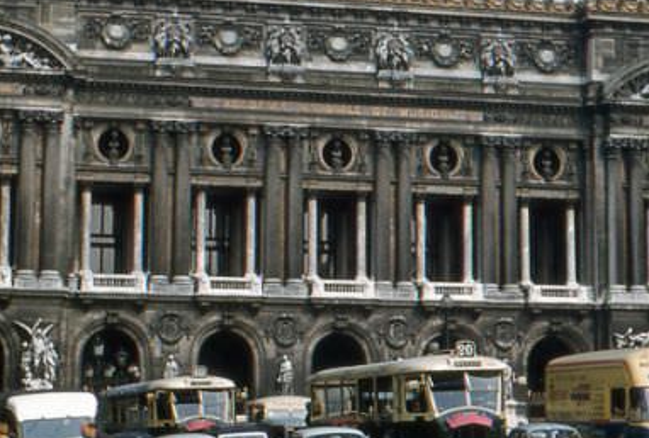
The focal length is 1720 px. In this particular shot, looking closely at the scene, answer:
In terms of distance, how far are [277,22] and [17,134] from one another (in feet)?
38.4

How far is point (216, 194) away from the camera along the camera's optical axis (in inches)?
2827

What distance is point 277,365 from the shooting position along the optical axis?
69.1 m

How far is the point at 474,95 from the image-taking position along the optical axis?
236ft

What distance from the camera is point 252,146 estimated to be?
69.9 meters

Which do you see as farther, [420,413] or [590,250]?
[590,250]

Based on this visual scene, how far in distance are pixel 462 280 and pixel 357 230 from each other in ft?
16.4

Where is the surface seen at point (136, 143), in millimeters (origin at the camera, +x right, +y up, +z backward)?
(-7505, 3023, -68798)

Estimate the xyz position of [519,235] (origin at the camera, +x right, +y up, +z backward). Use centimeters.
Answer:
(820, -68, -7284)

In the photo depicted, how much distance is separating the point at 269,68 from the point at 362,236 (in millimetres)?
7916

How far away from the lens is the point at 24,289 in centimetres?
6611

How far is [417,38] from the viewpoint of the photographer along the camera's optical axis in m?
72.4

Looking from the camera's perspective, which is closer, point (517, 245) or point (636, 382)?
point (636, 382)

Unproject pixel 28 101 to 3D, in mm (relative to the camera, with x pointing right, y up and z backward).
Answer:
(-11529, 4592, -66841)

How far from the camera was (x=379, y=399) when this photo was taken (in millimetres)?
41328

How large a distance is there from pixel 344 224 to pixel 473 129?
22.5 feet

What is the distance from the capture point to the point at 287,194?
6985 centimetres

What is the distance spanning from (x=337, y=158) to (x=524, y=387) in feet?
39.6

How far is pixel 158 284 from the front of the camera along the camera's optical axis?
68.4 meters

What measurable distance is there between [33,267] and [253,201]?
947 centimetres
